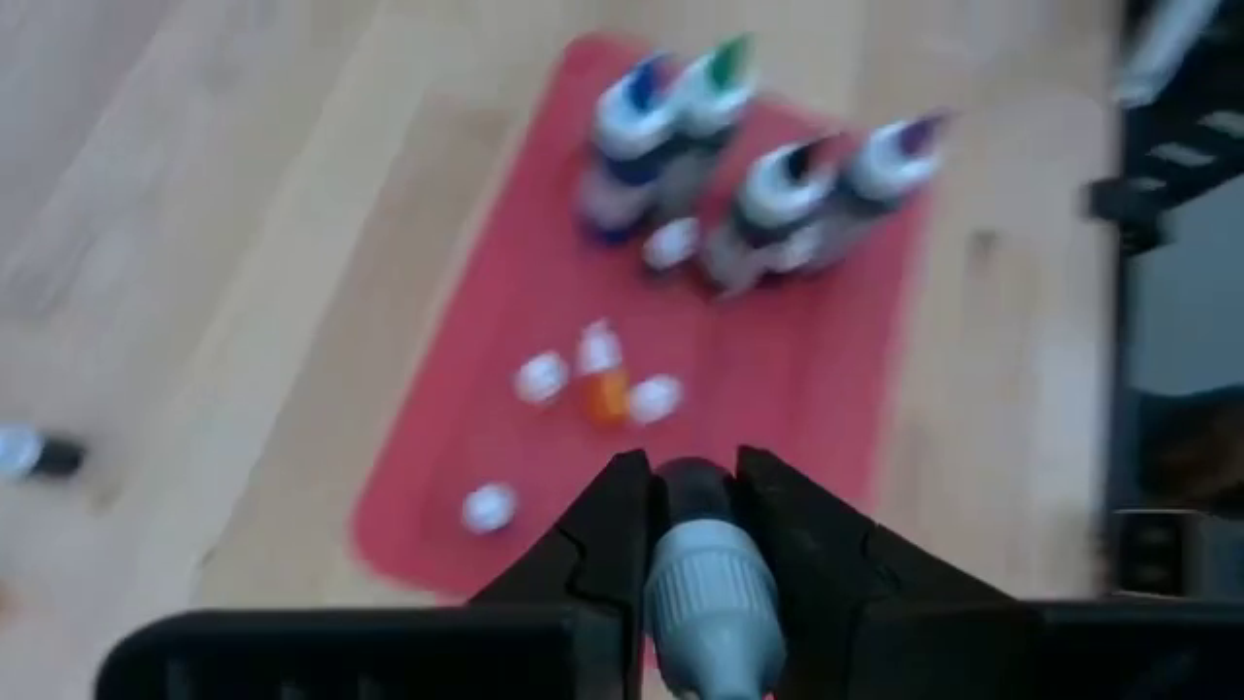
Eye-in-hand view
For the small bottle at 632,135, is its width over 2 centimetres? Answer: yes
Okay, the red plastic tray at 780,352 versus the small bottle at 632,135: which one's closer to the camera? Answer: The closer one is the small bottle.
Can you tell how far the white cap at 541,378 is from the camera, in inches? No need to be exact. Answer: Approximately 12 inches.
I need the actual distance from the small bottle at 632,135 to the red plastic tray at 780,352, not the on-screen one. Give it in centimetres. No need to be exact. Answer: Somewhere around 14 centimetres.
